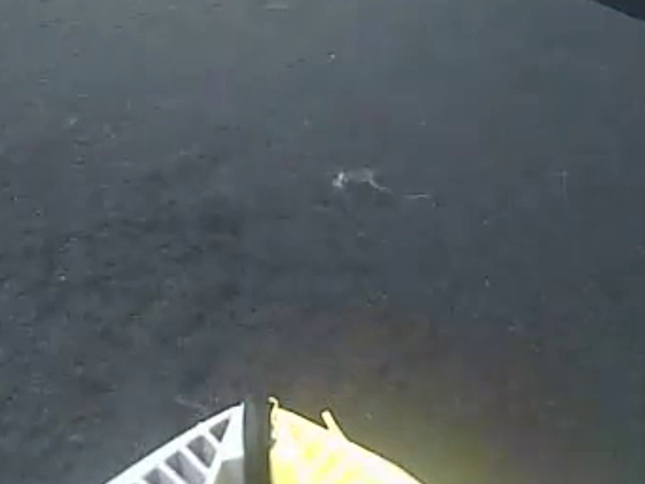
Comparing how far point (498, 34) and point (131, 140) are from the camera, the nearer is point (131, 140).
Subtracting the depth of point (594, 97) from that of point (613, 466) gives -13.9 cm.
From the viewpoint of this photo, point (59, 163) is 34.2 cm away.
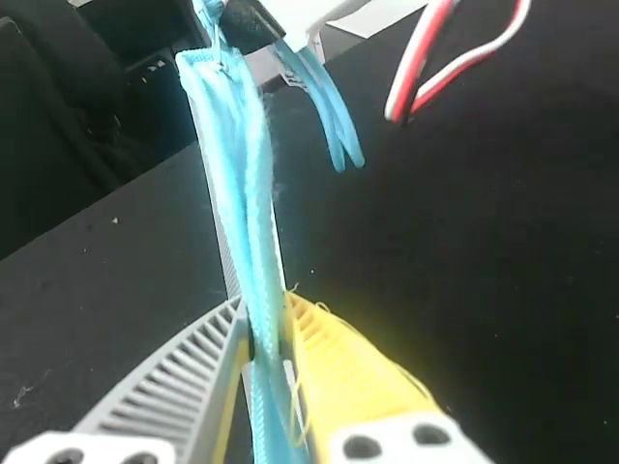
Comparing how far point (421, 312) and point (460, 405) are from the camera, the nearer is point (460, 405).
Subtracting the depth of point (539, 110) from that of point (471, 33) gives 10.3 cm.
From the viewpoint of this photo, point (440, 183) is 36.7 cm away.
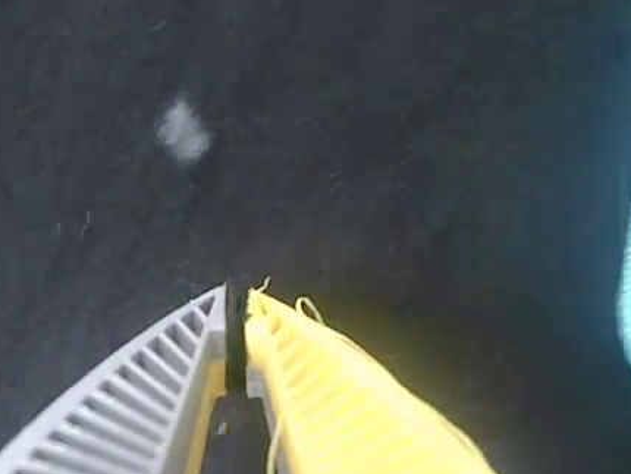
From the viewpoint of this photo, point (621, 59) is 16.3 cm away.
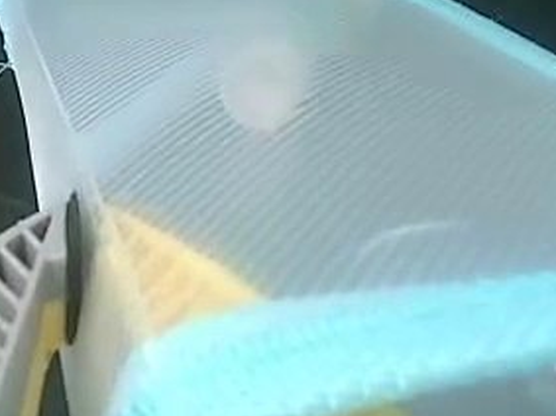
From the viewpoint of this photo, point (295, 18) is 29.0 cm away.
